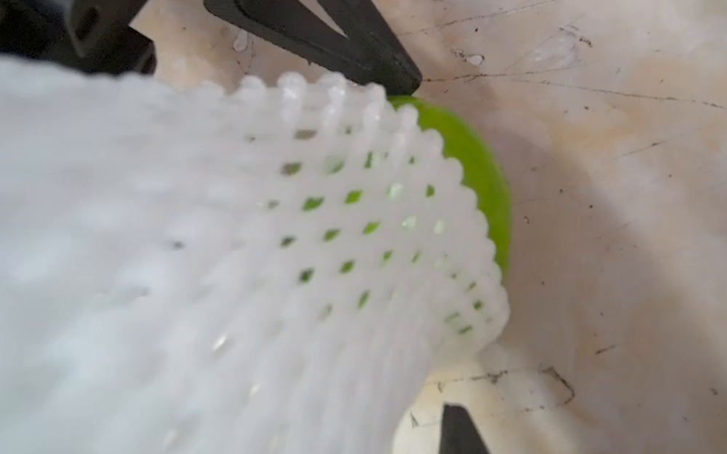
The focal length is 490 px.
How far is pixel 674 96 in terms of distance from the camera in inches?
7.48

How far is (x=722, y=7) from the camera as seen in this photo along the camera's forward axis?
0.642ft

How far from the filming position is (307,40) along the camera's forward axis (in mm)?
158

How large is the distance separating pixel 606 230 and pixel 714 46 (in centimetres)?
9.0

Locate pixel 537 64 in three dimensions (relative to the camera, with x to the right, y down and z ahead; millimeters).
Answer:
(77, -67, 206)

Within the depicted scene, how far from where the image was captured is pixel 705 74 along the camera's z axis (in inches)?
7.47

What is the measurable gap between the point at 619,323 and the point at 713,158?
0.071 meters

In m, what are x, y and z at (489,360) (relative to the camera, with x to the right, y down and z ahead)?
(0.045, 0.043, 0.179)

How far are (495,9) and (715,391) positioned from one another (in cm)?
16.4

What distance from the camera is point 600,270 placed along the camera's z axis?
0.179 metres

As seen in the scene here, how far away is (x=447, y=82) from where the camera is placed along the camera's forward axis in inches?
8.36

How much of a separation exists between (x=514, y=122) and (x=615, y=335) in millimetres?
85

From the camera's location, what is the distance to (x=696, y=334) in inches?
6.58

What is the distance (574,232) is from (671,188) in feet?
0.131

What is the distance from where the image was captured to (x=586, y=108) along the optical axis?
0.196 meters

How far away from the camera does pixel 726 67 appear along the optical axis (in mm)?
189

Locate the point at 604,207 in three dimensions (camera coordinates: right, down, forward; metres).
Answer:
(0.092, -0.008, 0.184)

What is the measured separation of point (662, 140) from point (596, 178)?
1.16 inches
